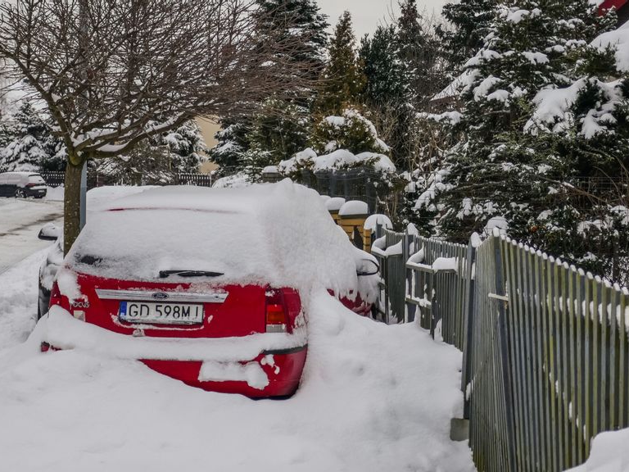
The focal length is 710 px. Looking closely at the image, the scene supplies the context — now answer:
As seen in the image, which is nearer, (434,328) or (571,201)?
(434,328)

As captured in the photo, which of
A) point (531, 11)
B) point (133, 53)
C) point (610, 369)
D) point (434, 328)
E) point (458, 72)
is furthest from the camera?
point (458, 72)

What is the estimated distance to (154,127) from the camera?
10.1 metres

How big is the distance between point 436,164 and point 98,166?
2059 centimetres

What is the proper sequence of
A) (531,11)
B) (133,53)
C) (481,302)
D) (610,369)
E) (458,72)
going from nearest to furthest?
(610,369)
(481,302)
(133,53)
(531,11)
(458,72)

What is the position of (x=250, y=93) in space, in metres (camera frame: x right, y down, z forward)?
(-0.82, -1.82, 9.11)

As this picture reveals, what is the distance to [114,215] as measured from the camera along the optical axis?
479 cm

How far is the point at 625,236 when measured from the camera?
9.23 meters

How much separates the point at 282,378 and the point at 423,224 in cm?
1085

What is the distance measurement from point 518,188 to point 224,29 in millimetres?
4954

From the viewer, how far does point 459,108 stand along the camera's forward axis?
24016mm

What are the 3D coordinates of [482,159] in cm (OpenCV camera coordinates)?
(301, -137, 1251)

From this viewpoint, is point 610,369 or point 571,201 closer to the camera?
point 610,369

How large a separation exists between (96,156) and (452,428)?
6.57m

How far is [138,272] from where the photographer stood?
4431 mm

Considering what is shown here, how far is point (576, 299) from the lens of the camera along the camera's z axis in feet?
9.01

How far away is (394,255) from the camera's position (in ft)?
25.0

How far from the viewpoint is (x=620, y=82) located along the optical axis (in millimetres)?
10631

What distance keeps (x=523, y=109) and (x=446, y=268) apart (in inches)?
265

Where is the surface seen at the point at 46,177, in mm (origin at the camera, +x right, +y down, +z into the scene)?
(-16659, -3645, 44918)

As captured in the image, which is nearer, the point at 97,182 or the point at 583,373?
the point at 583,373

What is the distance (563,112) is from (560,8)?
11.7ft

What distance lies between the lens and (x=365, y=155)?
1466cm
